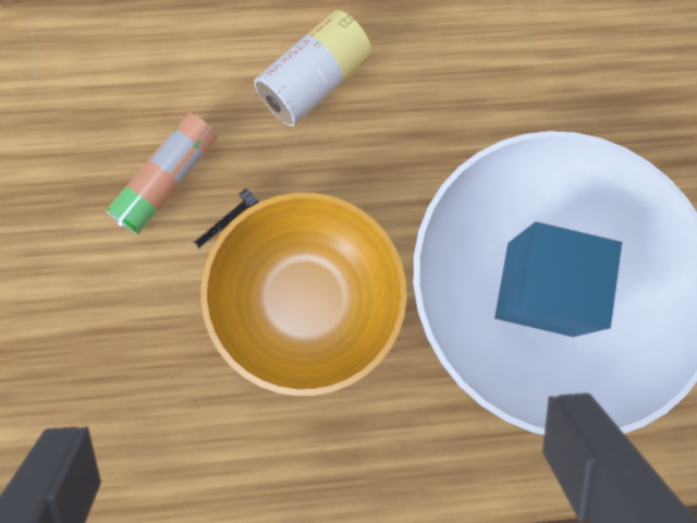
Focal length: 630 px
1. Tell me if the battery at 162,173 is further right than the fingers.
No.
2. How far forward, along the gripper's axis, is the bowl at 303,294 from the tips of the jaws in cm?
About 22.4 centimetres.
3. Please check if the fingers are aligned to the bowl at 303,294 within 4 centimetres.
No.
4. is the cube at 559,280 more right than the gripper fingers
Yes.
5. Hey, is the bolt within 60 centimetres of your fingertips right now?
Yes.
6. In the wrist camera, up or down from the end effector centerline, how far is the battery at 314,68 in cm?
Up by 3.0 centimetres.
